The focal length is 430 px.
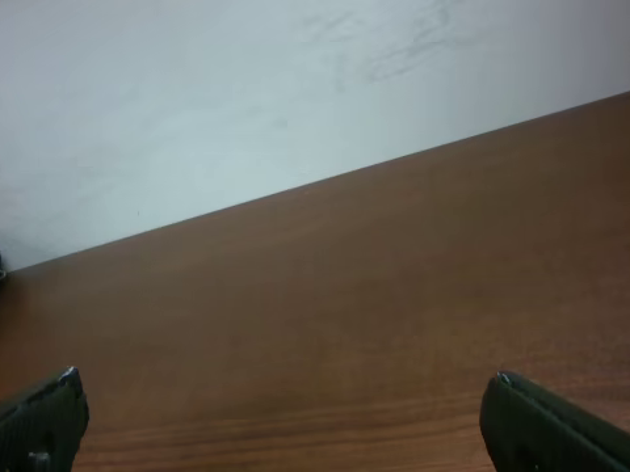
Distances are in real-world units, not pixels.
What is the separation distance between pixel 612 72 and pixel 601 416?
1.634ft

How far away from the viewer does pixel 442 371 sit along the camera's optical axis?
296 millimetres

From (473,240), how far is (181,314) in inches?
11.90

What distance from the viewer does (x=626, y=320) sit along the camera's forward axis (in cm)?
28.8

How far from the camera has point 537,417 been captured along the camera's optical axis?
0.078 m

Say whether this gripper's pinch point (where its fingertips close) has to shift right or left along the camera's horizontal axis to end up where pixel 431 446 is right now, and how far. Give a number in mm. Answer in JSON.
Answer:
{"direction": "right", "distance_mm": 75}

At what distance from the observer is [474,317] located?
12.88 inches

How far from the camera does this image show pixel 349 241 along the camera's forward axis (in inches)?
18.48

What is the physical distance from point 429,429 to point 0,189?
711 millimetres

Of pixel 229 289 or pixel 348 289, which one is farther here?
pixel 229 289

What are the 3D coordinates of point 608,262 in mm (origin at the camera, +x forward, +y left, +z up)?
(335, -220, -20)

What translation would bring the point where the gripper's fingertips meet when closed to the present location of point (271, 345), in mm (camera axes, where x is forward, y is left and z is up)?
(273, 31, -60)

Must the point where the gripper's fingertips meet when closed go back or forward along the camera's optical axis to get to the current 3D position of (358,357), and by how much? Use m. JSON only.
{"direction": "forward", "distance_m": 0.234}

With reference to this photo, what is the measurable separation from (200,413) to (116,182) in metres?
0.440

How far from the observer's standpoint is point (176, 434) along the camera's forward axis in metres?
0.314

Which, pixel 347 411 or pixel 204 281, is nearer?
pixel 347 411

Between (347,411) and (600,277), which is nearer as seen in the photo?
(347,411)

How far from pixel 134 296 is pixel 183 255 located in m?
0.087

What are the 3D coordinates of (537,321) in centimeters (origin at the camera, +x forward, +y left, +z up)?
(30.8, -15.5, -6.0)

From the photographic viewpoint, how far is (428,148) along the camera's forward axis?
0.614 m

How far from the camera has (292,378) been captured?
329 mm

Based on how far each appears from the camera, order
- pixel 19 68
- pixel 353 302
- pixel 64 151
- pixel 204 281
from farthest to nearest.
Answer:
pixel 64 151, pixel 19 68, pixel 204 281, pixel 353 302

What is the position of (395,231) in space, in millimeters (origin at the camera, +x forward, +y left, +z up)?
(458, -84, 5)

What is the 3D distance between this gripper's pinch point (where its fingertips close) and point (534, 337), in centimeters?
25.7

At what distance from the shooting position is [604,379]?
260 millimetres

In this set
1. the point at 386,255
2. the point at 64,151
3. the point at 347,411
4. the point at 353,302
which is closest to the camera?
the point at 347,411

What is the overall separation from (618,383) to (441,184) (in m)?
0.297
